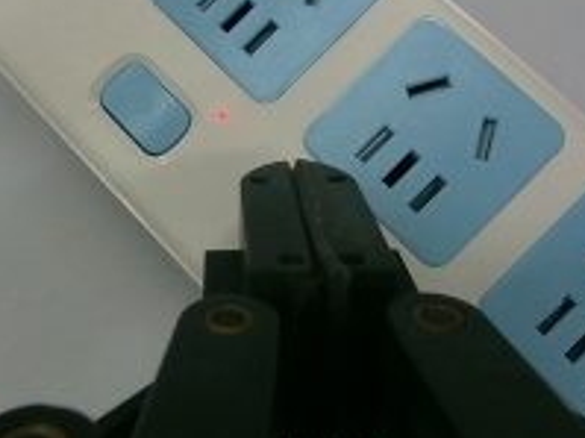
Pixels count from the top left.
In this image, the depth of the power strip @ (383, 113) is roughly 11.6 centimeters.
The image puts the spot at pixel (274, 321) at a depth of 7.1 centimeters.
The spot at pixel (236, 221) lies at roughly 11.7 centimeters from the camera.
In camera coordinates, the spot at pixel (110, 183) has a depth of 11.9 centimeters.
In this image, the depth of the spot at pixel (398, 415) is roughly 7.2 centimeters.
The Euclidean distance from the spot at pixel (133, 377) to the power strip @ (383, 113) measures 8.1 centimeters.
The image puts the spot at pixel (133, 377) at a depth of 14.5 centimeters.
